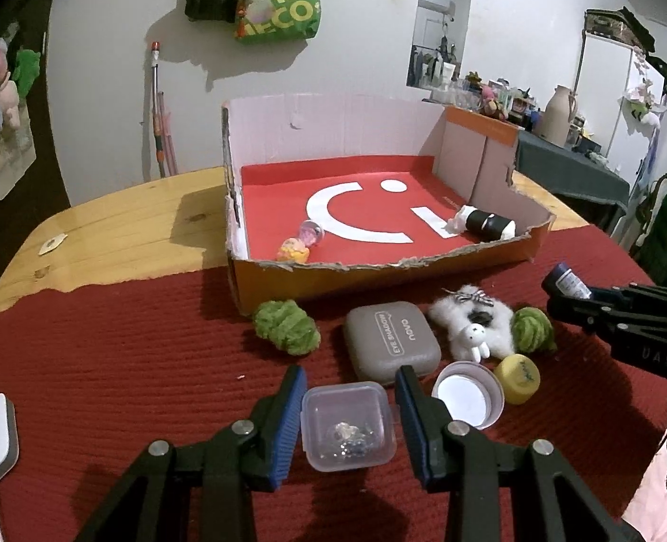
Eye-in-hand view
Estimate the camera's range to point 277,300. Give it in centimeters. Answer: 16.9 centimetres.
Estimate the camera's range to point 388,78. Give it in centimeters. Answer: 114.5 centimetres.
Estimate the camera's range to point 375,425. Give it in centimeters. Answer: 9.9 centimetres.
